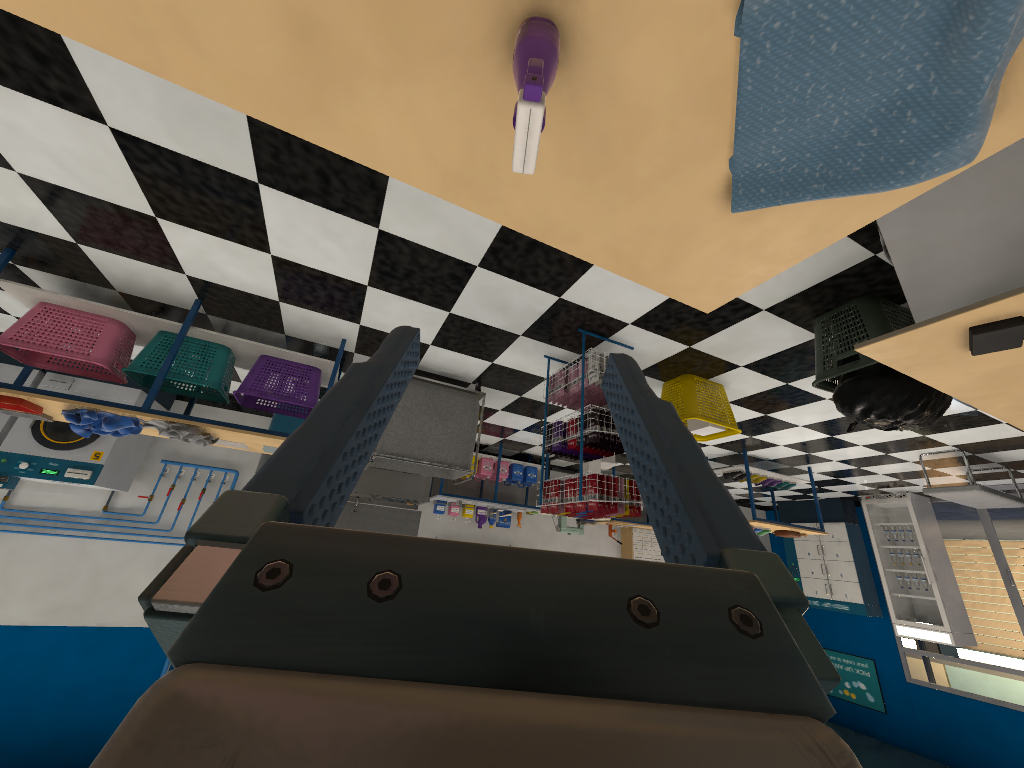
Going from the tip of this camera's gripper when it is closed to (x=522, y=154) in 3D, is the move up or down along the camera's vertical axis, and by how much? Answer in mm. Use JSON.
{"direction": "up", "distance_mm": 214}

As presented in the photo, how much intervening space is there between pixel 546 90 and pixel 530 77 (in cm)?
10.1

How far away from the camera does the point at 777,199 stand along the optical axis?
562 mm

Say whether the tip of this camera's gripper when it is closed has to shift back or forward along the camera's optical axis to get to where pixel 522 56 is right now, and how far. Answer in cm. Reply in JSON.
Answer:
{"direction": "forward", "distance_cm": 23.6}

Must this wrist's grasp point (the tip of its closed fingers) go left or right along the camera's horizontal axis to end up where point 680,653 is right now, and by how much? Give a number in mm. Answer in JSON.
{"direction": "right", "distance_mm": 22}

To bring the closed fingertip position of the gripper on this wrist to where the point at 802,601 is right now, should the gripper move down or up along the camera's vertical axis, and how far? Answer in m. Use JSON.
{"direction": "down", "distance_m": 0.051}

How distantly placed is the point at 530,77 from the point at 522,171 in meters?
0.083

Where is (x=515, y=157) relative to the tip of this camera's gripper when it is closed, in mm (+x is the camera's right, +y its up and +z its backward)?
(3, 213, -213)

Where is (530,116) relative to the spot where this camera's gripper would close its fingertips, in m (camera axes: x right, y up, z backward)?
(0.016, 0.226, -0.174)

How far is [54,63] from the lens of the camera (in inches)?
49.83

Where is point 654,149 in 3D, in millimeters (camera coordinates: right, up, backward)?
(203, 333, -546)

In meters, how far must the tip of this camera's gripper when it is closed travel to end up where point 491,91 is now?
0.492

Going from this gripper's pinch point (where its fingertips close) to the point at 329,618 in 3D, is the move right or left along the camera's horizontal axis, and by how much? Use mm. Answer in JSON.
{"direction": "left", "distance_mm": 24}

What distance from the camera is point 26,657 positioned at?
3.387m

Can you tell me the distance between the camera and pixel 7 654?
10.986 feet

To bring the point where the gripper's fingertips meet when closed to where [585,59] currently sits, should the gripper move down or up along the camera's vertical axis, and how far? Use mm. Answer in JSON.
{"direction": "up", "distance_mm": 372}

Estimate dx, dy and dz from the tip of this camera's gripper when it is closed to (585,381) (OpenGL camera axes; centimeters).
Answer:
(46.4, 0.4, -225.9)

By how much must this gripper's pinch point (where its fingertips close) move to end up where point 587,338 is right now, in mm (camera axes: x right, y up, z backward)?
(502, 291, -2386)

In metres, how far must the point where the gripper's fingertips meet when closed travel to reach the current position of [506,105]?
0.495

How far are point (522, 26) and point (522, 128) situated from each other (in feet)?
0.549
